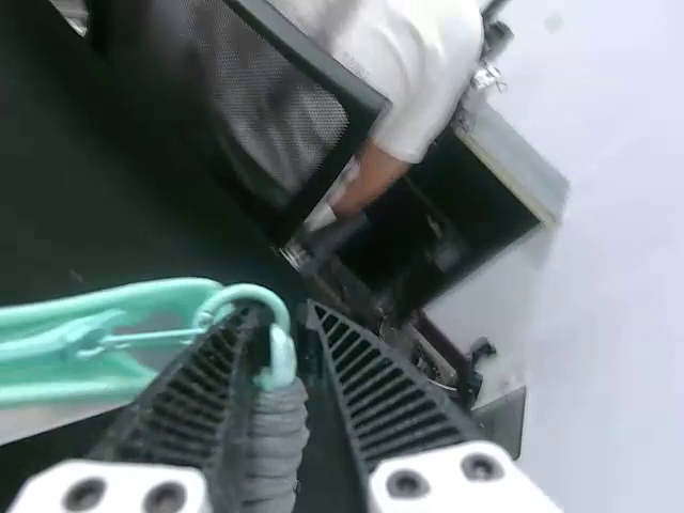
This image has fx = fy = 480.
the spot at pixel [42, 58] depth estimate: 49.9 centimetres
camera-to-spot at pixel [30, 113] distance: 43.8 centimetres
more distant of the spot at pixel [353, 425] / the spot at pixel [236, 339]: The spot at pixel [236, 339]
the spot at pixel [344, 430] camera depth: 9.0 centimetres
the spot at pixel [393, 402] range from camera: 9.3 centimetres
depth reading for the spot at pixel [44, 279]: 33.9 centimetres
the spot at pixel [44, 279] distance from the spot at pixel [353, 425]: 32.5 centimetres
